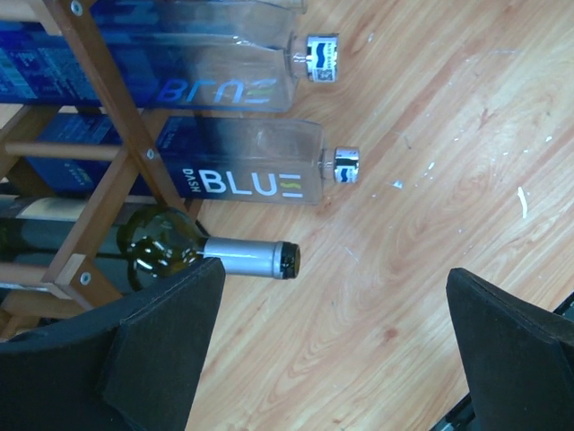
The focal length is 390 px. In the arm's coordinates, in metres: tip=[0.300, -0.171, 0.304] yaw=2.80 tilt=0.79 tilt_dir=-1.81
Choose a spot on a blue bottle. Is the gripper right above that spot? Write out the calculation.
Blue bottle: at (208, 54)
Where the gripper would land: (364, 213)
Offset right in the picture ≈ -0.102 m
Offset up in the picture ≈ 0.121 m
Picture right, in the arm's axes = (cos(yaw), sin(yaw)) = (cos(2.80), sin(2.80)) = (-0.942, 0.335)
Picture up, in the arm's axes = (-sin(yaw), cos(yaw)) = (-0.335, -0.942)
Move = offset right × picture right + offset up × picture up = -0.102 × (-0.942, 0.335) + 0.121 × (-0.335, -0.942) = (0.056, -0.148) m
Goal = tip + move = (0.300, -0.171) + (0.056, -0.148) = (0.356, -0.319) m
Length of the move = √(0.056² + (-0.148)²) = 0.158 m
Lined up (within 0.02 m)? 0.158 ≥ 0.02, so no
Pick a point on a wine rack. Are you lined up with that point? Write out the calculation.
Wine rack: at (78, 286)
Where the gripper would land: (364, 213)
Offset right in the picture ≈ -0.153 m
Offset up in the picture ≈ -0.028 m
Picture right, in the arm's axes = (cos(yaw), sin(yaw)) = (cos(2.80), sin(2.80)) = (-0.942, 0.335)
Picture up, in the arm's axes = (-sin(yaw), cos(yaw)) = (-0.335, -0.942)
Move = offset right × picture right + offset up × picture up = -0.153 × (-0.942, 0.335) + (-0.028) × (-0.335, -0.942) = (0.154, -0.025) m
Goal = tip + move = (0.300, -0.171) + (0.154, -0.025) = (0.454, -0.196) m
Length of the move = √(0.154² + (-0.025)²) = 0.156 m
Lined up (within 0.02 m)? 0.156 ≥ 0.02, so no
